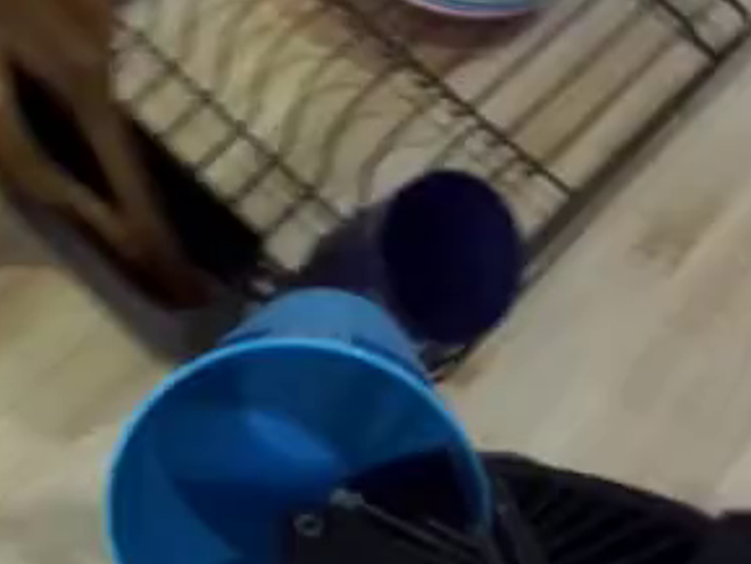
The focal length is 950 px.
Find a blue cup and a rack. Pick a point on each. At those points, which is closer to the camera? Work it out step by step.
Blue cup: at (427, 250), depth ≈ 45.6 cm
Rack: at (318, 92), depth ≈ 56.2 cm
Compare the depths: 45.6 < 56.2
Closer: blue cup
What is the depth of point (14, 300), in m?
0.504
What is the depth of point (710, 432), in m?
0.523
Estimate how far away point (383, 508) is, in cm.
16.9
